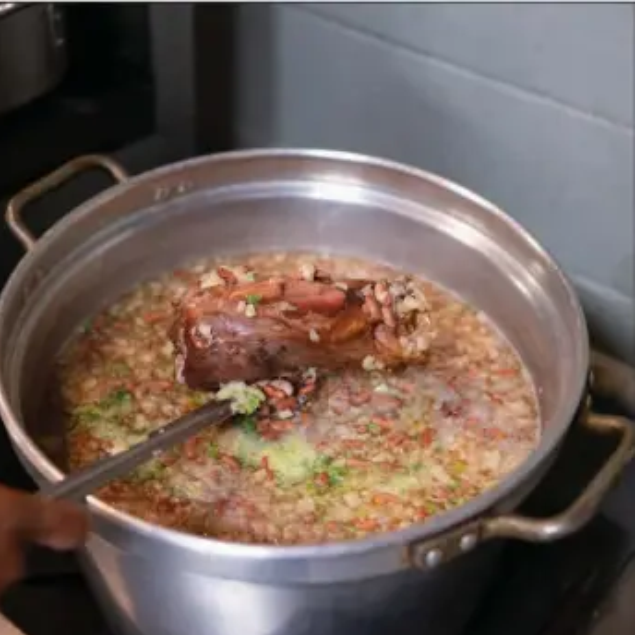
(1) Depth reading at the smoked ham hock (inches)? Just the number.
Solution: 45.5
(2) Tell me how long the smoked ham hock is, end to end. Measure in inches. Just the number.
Solution: 6.4
(3) Report the depth value at the spoon in pot. Measure in inches. Just the number.
Solution: 42.6
